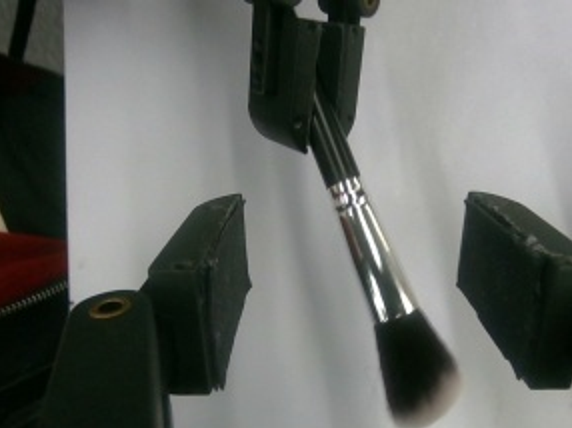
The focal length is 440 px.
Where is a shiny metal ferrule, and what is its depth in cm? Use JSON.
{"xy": [391, 297], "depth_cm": 13.3}
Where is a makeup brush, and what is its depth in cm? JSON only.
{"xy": [417, 361], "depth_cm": 12.8}
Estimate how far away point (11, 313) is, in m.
0.23
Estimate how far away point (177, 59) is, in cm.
25.3
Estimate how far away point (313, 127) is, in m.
0.14
